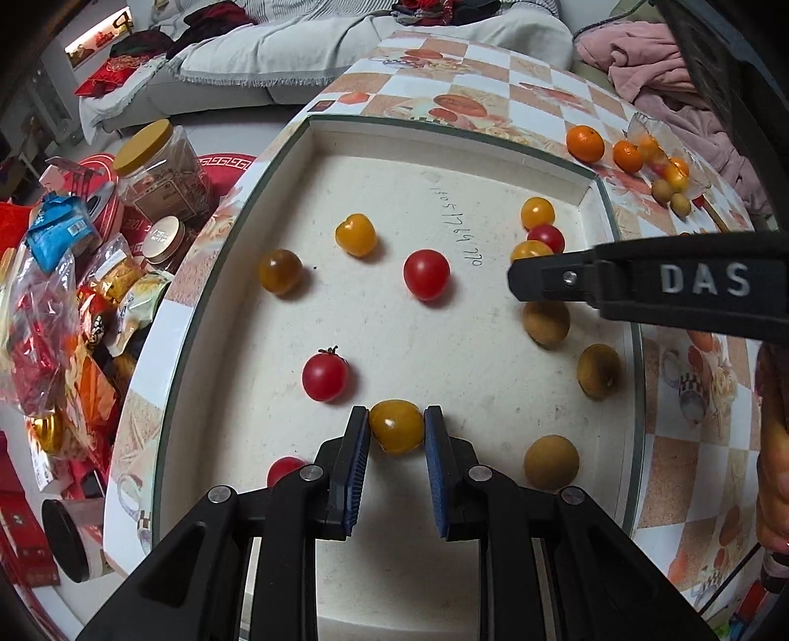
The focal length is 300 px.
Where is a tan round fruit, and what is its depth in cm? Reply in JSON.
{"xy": [552, 461], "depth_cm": 10.8}
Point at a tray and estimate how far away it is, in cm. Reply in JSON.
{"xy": [239, 410], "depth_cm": 13.2}
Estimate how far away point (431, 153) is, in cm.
18.2
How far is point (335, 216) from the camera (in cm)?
17.1
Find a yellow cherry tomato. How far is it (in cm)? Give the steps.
Pixel: (395, 421)
Edges: (388, 400), (407, 451)
Size in pixels = √((407 − 388)² + (451 − 400)²) = 54 px
True size ≈ 2.2 cm
Distance from the camera = focal length × true size / size in pixels = 300 × 2.2 / 54 = 12.2 cm
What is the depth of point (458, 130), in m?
0.163
